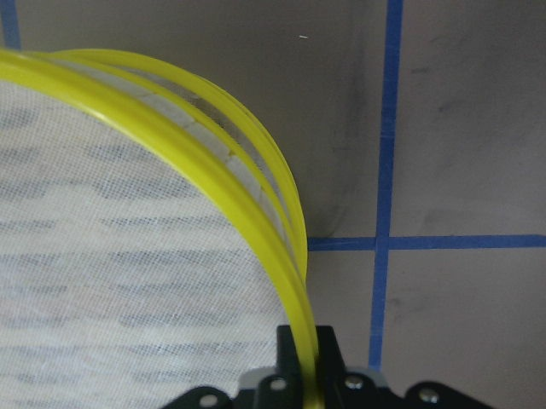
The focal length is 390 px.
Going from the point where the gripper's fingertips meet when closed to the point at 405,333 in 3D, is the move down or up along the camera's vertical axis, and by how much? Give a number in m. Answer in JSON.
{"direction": "down", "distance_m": 0.039}

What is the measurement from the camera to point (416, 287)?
11.34 inches

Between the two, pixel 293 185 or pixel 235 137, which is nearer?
pixel 235 137

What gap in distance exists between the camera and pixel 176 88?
17.5cm

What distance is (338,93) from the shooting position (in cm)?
25.3

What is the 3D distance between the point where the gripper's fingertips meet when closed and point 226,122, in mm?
101

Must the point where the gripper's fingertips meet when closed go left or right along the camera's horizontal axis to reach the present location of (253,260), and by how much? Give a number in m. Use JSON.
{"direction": "left", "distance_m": 0.020}

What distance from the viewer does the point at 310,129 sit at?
0.258 m

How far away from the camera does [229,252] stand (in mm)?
150

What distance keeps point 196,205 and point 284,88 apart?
13.4cm

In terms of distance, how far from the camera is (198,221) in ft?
0.481

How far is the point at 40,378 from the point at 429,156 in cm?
24.9

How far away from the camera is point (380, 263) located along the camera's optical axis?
28.3 centimetres

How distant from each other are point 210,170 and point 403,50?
19.1cm

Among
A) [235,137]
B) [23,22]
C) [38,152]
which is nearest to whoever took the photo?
[38,152]

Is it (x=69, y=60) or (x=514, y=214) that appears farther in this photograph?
(x=514, y=214)

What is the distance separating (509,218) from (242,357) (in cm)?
21.8

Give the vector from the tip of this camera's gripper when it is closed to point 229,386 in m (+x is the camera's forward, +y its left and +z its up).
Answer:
(0.010, 0.032, -0.019)

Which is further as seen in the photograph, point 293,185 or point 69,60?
point 293,185

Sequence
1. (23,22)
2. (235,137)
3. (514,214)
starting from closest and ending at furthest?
1. (235,137)
2. (23,22)
3. (514,214)

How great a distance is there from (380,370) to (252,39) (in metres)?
0.257

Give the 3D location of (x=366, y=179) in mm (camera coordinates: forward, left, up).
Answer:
(267, -60, 15)

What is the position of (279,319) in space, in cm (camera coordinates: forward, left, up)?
(15.6, 0.0, -4.7)

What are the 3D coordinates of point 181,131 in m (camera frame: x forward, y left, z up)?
(0.108, 0.027, 0.019)

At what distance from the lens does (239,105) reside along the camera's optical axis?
0.236m

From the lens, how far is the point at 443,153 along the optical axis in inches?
10.41

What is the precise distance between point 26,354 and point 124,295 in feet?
0.171
